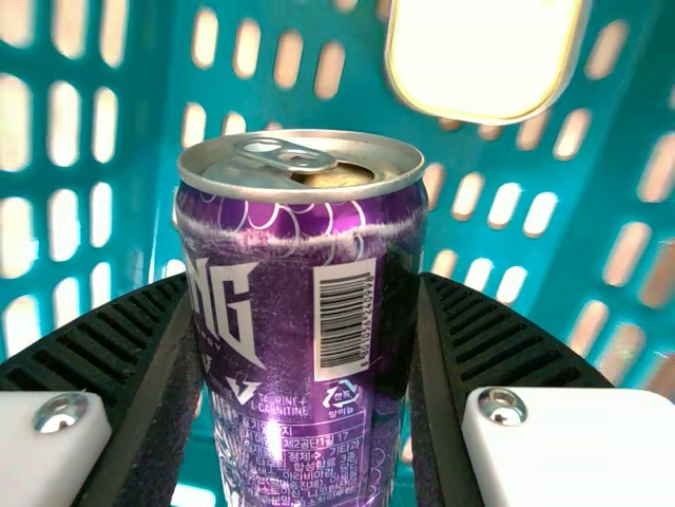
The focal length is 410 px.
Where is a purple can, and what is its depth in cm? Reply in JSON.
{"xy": [290, 275], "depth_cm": 7.9}
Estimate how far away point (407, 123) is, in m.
0.172
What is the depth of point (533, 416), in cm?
6.5
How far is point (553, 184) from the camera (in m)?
0.183
